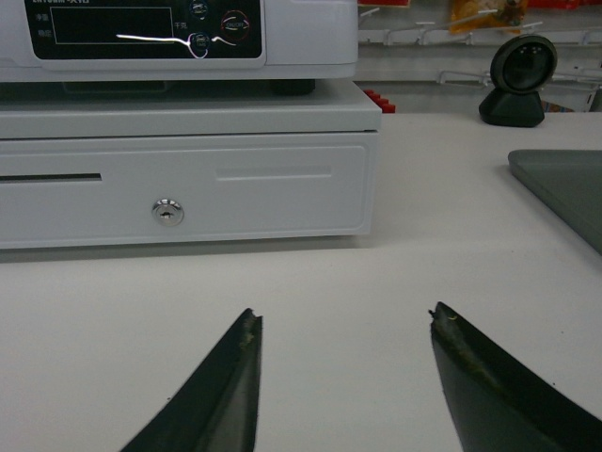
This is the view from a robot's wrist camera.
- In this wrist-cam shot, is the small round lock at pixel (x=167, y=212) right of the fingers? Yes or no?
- no
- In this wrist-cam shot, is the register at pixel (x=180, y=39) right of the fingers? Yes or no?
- no
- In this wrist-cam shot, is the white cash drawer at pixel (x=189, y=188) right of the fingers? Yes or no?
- no
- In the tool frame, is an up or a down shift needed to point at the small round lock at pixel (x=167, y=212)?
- Shift down.
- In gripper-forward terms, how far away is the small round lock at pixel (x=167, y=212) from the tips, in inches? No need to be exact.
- Around 7 inches to go.
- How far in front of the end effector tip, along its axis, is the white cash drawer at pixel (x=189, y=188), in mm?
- Roughly 173 millimetres ahead of the tips.
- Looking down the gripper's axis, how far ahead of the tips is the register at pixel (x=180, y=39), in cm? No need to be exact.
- Roughly 18 centimetres ahead of the tips.
